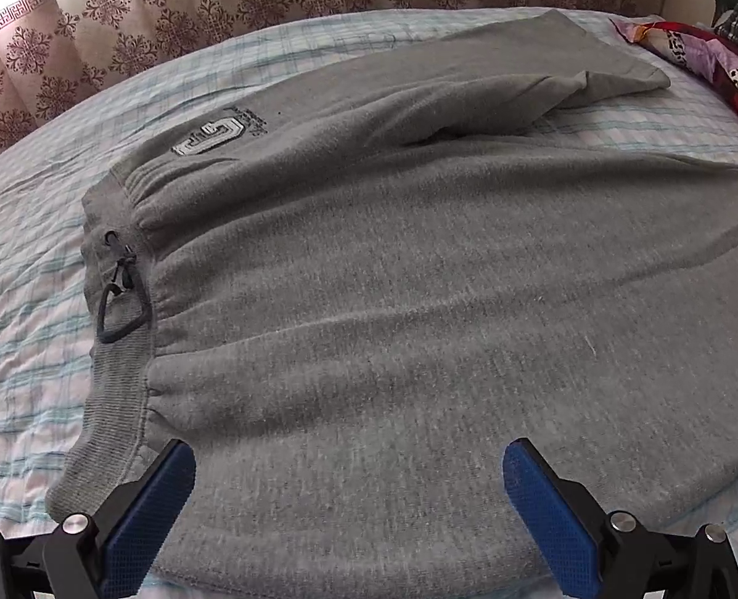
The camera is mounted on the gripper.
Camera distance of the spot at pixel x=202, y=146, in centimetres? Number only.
30.0
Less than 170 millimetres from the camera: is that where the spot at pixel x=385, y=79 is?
No.
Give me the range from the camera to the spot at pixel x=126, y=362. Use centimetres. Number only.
17.4
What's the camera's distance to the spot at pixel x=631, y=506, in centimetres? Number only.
11.0
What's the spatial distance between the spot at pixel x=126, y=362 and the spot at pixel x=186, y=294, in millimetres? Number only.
54
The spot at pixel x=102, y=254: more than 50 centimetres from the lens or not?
No.
